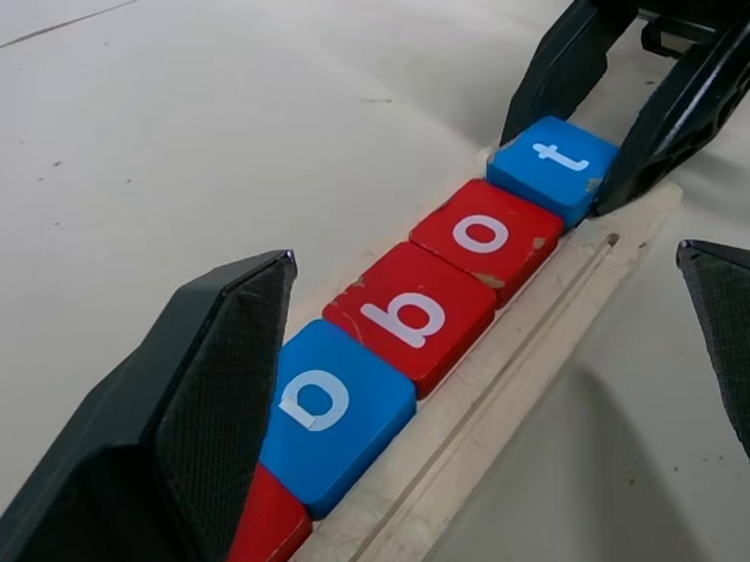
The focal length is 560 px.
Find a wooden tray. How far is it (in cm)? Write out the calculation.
Position in the image: (546, 345)
Edges: (461, 362), (524, 417)
Size in the image = √((524 - 461)² + (417 - 362)²) = 84 px
Actual size ≈ 1.8 cm
Distance = focal length · actual size / size in the image = 560 · 1.8 / 84 = 12.0 cm
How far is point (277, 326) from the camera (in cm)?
9.4
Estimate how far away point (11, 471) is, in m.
0.11
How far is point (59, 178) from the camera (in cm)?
18.4
